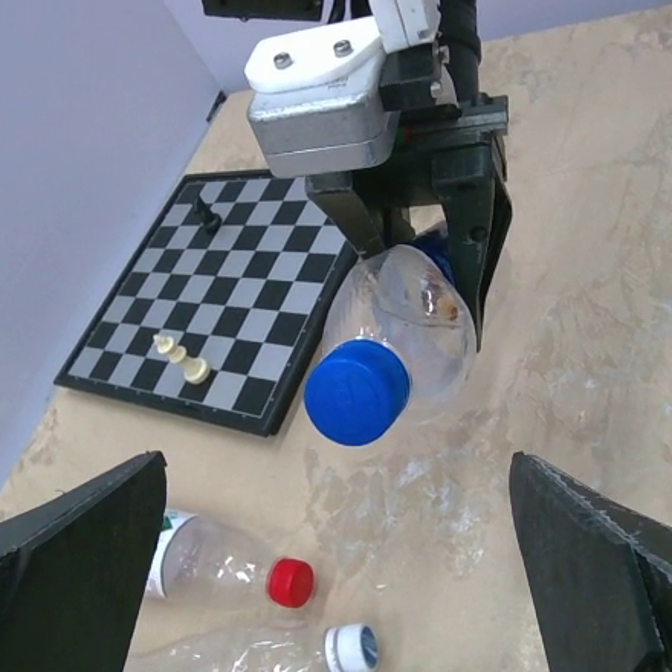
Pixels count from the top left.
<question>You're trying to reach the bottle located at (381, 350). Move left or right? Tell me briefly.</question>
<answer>My answer: right.</answer>
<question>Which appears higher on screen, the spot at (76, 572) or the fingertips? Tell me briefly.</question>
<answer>The fingertips are higher in the photo.</answer>
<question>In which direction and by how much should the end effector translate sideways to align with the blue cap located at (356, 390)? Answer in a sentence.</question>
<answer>That's 5 mm to the right.</answer>
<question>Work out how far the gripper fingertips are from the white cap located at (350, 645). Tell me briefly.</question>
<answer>253 mm from the fingertips.</answer>
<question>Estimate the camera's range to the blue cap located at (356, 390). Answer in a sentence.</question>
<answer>I'd say 185 mm.</answer>
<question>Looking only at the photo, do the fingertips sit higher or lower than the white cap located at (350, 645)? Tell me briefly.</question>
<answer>In the photo, the fingertips appear higher than the white cap located at (350, 645).</answer>
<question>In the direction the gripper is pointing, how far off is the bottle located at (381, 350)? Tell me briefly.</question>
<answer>Approx. 52 mm.</answer>
